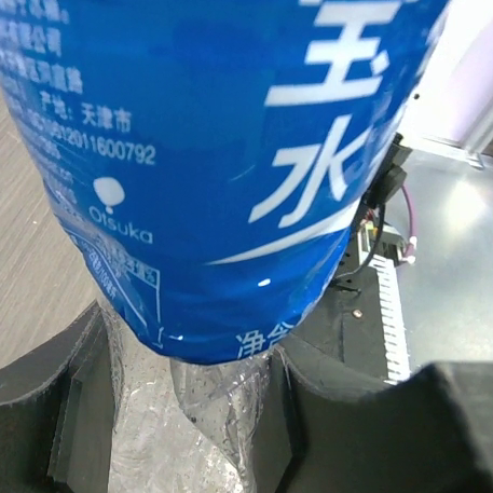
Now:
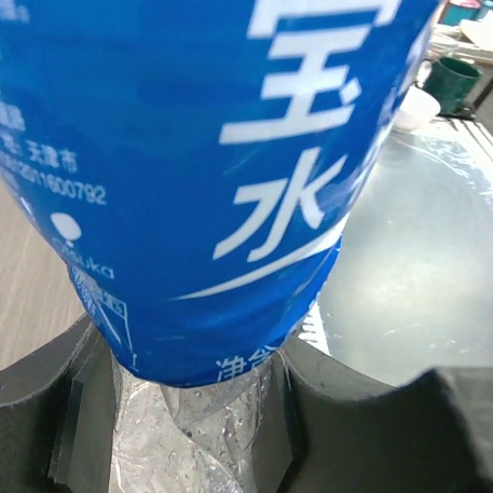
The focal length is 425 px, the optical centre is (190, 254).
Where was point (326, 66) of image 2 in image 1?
moved
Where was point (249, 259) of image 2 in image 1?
moved
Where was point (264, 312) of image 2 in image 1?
on the gripper
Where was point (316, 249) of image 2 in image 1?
moved
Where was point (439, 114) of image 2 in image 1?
out of view
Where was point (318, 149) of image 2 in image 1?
moved
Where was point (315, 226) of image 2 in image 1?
moved
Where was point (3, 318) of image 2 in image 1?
[82, 307]
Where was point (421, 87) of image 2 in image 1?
out of view
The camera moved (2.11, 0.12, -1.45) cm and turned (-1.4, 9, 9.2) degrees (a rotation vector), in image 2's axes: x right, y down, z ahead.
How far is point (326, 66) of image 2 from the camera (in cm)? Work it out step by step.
In image 1: it moved, so can't triangulate
Estimated depth ≈ 4.4 cm
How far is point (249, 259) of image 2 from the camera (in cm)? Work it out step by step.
In image 1: it moved, so can't triangulate
Estimated depth ≈ 6.0 cm
